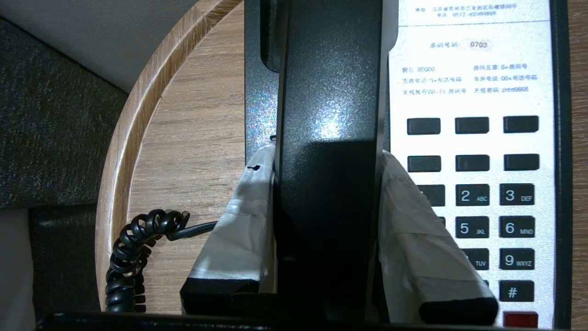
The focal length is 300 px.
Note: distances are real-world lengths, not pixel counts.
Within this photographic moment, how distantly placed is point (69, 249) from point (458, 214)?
62.3 cm

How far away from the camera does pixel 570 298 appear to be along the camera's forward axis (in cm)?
13.5

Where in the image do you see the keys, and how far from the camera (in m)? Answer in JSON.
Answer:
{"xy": [472, 197], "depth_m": 0.135}

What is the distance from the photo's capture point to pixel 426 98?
136 millimetres

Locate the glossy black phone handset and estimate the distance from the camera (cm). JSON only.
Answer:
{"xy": [329, 92], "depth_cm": 9.9}

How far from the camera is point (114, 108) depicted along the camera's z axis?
62.7cm

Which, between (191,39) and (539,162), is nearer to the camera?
(539,162)

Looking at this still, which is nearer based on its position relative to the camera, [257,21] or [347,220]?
[347,220]

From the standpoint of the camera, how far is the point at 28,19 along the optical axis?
439 millimetres

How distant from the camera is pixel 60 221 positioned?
0.506m

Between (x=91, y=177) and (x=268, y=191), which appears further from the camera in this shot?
(x=91, y=177)

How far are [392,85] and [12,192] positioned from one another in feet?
1.646

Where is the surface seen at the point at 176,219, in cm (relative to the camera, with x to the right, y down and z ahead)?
(-7.0, 2.9, 17.7)

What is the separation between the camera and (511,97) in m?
0.134

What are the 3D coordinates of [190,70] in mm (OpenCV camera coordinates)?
(-70, -68, 200)

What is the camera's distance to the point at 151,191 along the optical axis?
0.191 metres

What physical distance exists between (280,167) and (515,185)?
0.109m

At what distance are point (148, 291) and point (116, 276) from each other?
2.1 centimetres

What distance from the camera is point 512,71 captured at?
0.135 metres
